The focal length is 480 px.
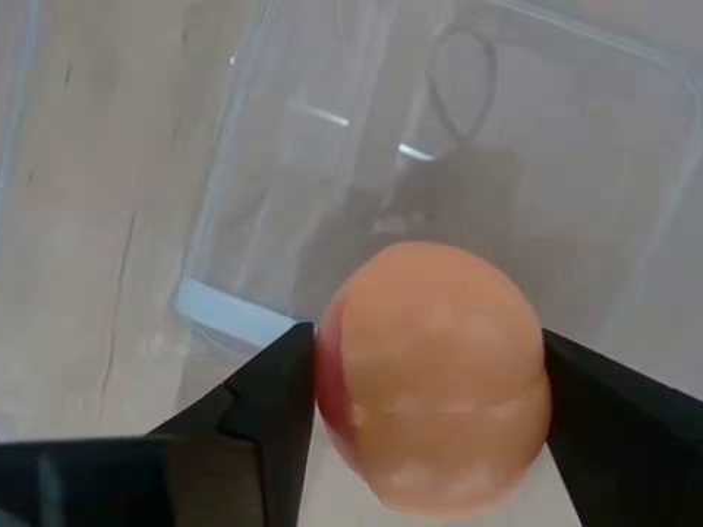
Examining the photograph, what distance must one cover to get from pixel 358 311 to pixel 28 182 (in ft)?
0.415

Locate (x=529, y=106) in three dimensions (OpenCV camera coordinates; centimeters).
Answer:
(4.7, -4.1, 12.2)

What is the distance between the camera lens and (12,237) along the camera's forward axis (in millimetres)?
158

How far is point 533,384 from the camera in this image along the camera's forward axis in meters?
0.086

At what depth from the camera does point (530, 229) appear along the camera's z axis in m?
0.126

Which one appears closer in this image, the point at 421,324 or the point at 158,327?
the point at 421,324

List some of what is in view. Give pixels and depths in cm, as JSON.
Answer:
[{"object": "peach-coloured fruit", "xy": [432, 376], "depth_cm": 8.3}]

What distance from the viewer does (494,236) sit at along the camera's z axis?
128mm

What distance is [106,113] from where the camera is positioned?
14.6cm

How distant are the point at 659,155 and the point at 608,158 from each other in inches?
0.49

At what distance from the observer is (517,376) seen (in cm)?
8.4

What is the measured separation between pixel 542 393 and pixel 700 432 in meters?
0.030

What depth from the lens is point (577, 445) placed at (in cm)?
8.4

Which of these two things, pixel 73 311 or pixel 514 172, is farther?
pixel 73 311

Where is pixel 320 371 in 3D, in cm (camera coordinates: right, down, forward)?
(-0.6, 2.1, 9.2)

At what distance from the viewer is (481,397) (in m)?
0.082

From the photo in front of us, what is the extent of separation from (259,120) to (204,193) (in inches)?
1.08

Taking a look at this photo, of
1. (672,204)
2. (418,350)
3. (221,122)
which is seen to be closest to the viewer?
(418,350)
